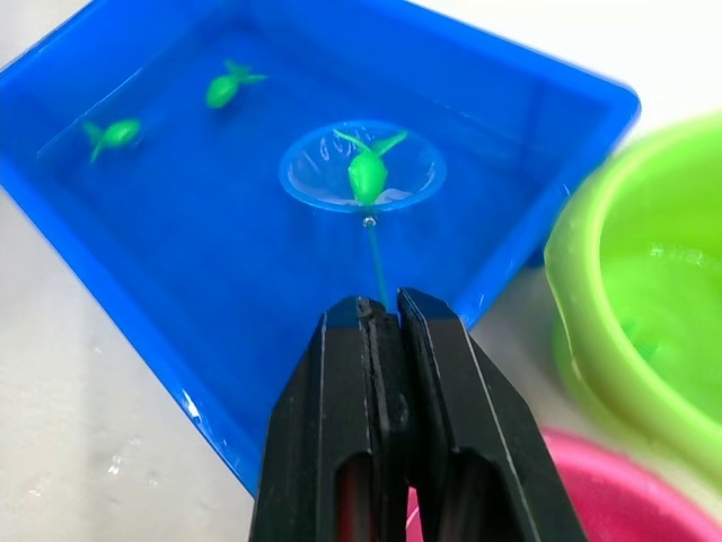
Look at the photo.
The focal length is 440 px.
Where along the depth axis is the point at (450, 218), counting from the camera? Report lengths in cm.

21.7 centimetres

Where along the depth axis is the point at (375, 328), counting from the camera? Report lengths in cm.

7.7 centimetres

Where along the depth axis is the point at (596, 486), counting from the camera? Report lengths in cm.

13.5 centimetres

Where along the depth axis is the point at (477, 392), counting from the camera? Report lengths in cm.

6.2 centimetres

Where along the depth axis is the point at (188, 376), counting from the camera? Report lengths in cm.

15.4 centimetres

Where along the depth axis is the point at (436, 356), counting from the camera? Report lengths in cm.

6.6 centimetres

